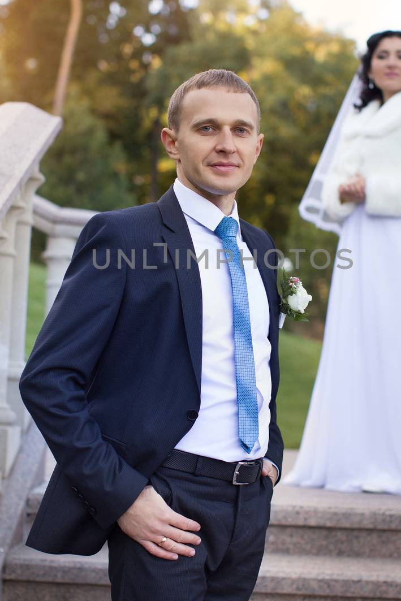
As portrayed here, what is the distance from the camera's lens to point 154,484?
7.28ft

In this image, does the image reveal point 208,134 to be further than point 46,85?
No

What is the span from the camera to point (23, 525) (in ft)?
12.7

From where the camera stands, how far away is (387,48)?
505 cm

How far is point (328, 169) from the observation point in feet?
17.6

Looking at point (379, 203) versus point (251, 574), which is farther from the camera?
point (379, 203)

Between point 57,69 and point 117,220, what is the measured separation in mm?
30131

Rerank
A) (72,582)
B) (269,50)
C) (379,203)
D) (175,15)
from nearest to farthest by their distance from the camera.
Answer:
(72,582), (379,203), (269,50), (175,15)

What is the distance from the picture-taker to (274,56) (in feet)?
87.1

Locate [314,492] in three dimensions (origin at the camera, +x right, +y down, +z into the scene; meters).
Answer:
(0.56, 0.95, 4.68)

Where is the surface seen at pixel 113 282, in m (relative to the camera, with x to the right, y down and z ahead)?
(-0.20, -0.04, 2.22)

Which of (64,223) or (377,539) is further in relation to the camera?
(64,223)

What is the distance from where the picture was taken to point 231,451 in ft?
7.60

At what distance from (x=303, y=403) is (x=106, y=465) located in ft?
30.7

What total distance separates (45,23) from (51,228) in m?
27.4

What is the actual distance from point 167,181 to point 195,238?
94.2 ft

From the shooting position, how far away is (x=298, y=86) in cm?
2633

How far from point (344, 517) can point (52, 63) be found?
29.0 m

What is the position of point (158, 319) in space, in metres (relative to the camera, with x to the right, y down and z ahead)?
(-0.10, 0.05, 2.29)

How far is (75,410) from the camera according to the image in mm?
2102

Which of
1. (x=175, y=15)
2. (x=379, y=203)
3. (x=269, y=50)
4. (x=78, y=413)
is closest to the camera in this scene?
(x=78, y=413)

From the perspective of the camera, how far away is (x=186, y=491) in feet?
7.34

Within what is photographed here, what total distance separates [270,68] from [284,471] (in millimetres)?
22412
